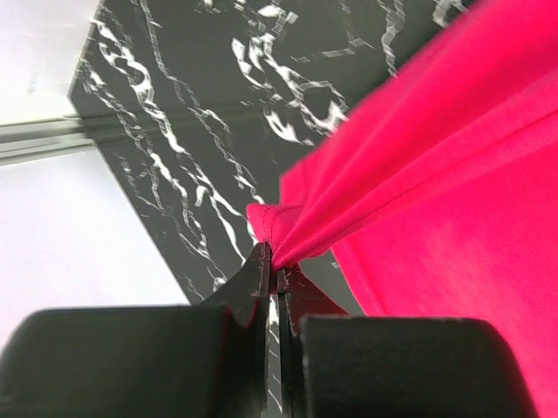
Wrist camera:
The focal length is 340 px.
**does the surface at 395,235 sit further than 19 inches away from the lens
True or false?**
false

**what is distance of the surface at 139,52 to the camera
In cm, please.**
28.4

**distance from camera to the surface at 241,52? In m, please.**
0.226

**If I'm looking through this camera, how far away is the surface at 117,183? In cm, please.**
38.4

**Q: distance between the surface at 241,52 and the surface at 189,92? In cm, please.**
6.1

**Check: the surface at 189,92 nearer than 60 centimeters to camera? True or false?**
true

